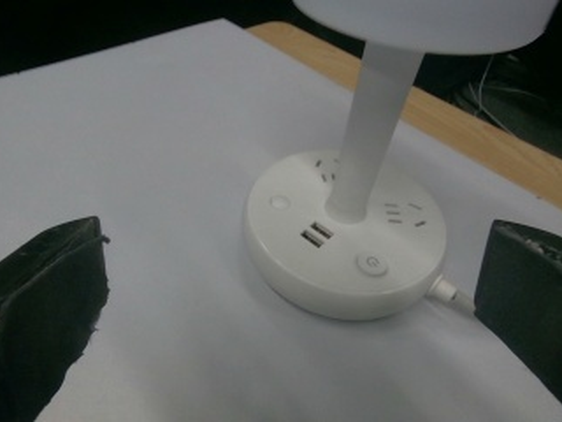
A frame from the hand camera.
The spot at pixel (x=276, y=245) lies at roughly 0.202 m from the camera.
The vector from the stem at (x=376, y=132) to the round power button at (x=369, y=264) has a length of 0.066 m.
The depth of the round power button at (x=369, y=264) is 0.197 m.
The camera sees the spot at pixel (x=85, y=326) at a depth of 0.074 m.
